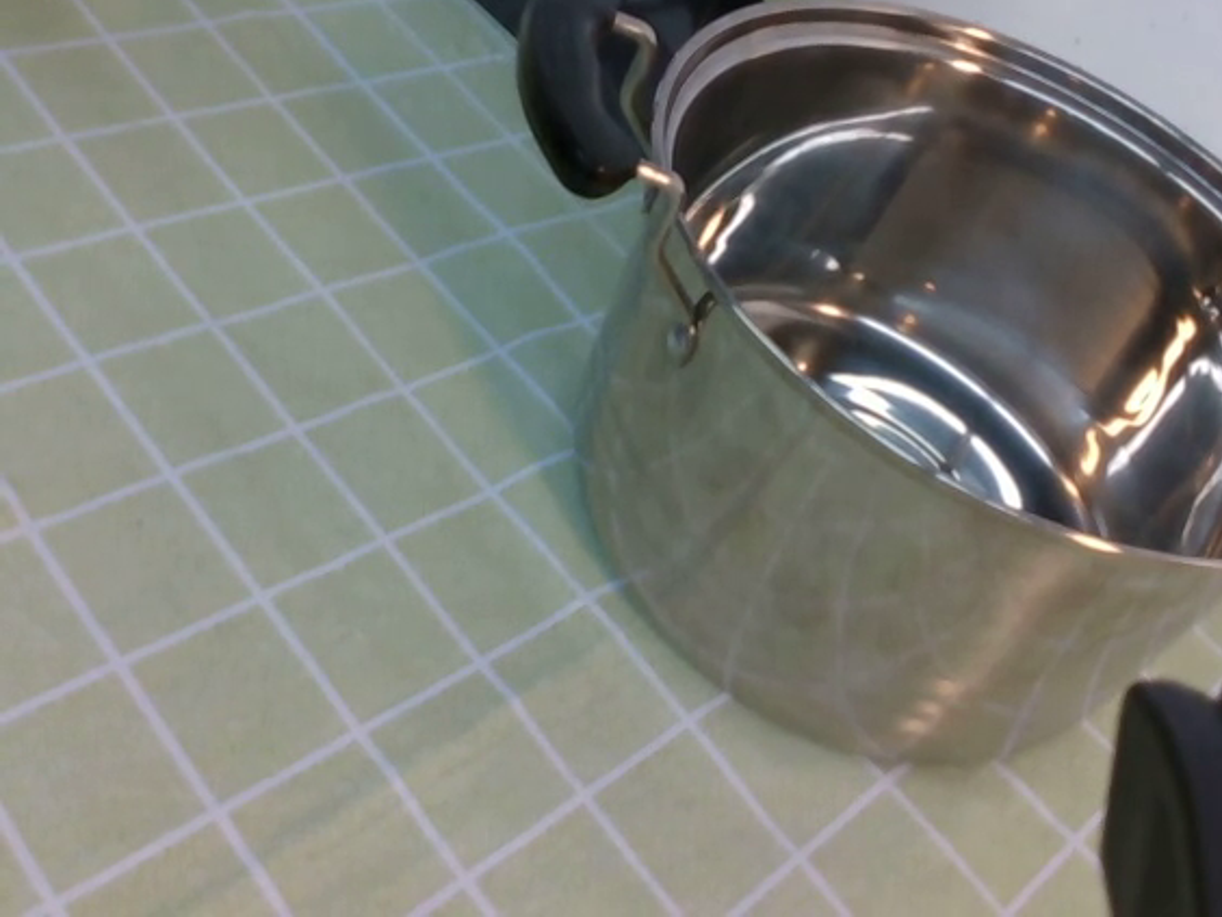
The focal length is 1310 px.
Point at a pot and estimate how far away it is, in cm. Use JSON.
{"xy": [976, 380], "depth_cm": 51.5}
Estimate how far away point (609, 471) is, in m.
0.39
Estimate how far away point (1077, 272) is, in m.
0.48
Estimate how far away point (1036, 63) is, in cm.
45.9
